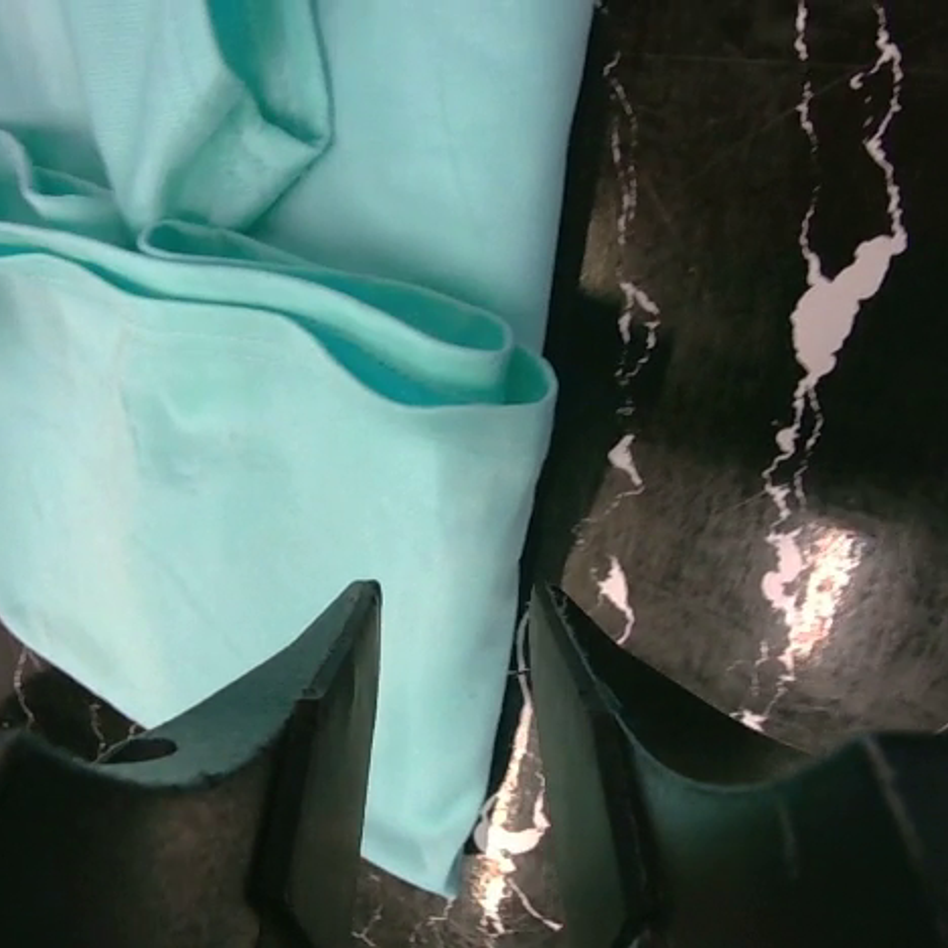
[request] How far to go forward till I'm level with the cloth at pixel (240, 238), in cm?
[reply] 8.1 cm
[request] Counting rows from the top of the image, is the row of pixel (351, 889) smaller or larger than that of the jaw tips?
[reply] larger
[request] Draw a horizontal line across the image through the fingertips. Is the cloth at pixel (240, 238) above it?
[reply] yes
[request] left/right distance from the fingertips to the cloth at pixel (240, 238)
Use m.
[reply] left 0.049 m
